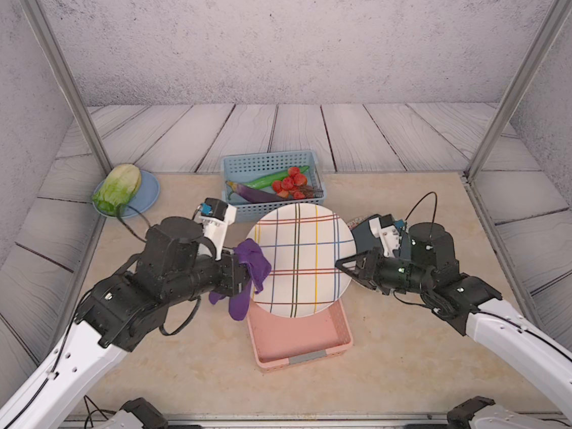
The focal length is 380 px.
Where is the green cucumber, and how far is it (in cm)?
(261, 183), 118.4 cm
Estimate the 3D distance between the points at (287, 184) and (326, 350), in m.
0.508
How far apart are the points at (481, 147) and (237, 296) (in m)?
0.972
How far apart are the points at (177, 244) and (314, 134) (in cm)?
77.1
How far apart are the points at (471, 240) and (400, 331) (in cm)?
37.0
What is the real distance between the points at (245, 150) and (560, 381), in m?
0.942
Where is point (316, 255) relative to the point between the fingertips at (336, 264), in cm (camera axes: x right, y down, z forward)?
-3.8, -1.5, 2.3
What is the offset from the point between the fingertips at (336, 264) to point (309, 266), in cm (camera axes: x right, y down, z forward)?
-5.4, 0.7, 1.7
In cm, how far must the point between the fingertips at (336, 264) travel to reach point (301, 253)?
8.0
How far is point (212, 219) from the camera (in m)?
0.581
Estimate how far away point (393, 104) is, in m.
1.081
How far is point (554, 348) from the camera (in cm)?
48.0
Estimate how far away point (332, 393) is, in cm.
81.8
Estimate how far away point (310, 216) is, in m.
0.849
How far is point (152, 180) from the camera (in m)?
1.195
